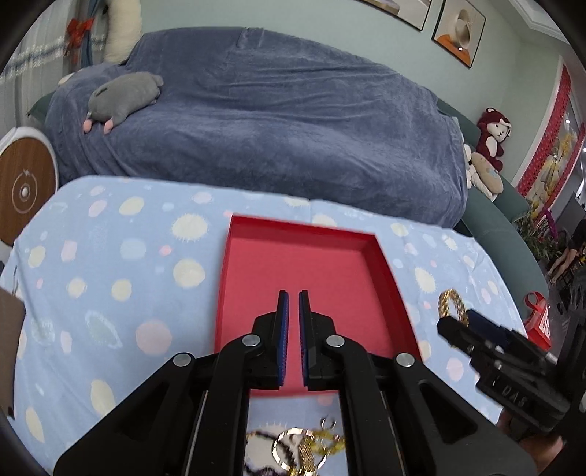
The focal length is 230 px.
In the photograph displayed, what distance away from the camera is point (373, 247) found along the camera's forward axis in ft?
1.20

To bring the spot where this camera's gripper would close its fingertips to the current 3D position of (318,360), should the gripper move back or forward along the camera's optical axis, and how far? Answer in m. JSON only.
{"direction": "back", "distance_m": 0.059}

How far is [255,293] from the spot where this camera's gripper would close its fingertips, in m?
0.17

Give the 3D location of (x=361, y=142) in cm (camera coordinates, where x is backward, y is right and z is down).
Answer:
(-103.3, 34.3, -48.5)

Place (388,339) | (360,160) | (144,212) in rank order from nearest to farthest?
(388,339) < (144,212) < (360,160)

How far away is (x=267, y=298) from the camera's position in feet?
0.96

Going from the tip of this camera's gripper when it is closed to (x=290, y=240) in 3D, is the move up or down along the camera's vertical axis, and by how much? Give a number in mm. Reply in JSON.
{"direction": "up", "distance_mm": 32}

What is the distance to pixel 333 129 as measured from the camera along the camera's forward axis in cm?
102.9

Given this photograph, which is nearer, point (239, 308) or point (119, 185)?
point (239, 308)

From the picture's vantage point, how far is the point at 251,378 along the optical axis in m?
0.06

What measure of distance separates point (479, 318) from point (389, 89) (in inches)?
57.48

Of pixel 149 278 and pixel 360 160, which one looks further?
pixel 360 160

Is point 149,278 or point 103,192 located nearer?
point 149,278

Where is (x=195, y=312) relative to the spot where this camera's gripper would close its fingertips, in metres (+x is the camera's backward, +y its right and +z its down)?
(-0.118, -0.121, 0.057)

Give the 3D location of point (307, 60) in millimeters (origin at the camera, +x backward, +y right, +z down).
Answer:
(-973, 78, -993)

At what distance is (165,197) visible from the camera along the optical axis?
1.243 ft

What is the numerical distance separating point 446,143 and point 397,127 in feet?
1.18

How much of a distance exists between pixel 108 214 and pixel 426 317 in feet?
1.98

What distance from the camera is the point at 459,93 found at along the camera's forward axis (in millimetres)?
1237

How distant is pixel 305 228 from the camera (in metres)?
0.35

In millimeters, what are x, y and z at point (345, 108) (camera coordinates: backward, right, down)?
(-1032, 278, -689)

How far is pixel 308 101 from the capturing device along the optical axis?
3.289 ft

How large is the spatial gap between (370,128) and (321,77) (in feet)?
1.30

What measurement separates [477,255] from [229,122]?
1050mm

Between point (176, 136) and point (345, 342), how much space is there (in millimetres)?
885

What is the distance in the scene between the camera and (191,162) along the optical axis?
74.0 centimetres

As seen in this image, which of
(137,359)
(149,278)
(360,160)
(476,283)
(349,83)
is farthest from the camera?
(349,83)
